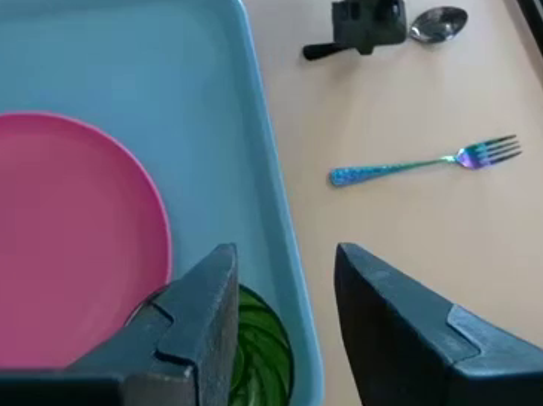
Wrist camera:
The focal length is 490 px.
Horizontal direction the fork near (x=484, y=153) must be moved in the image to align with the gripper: left.
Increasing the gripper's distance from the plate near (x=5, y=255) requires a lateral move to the right.
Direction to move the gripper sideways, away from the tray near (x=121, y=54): right.
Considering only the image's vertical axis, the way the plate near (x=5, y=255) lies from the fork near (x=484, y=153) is down.
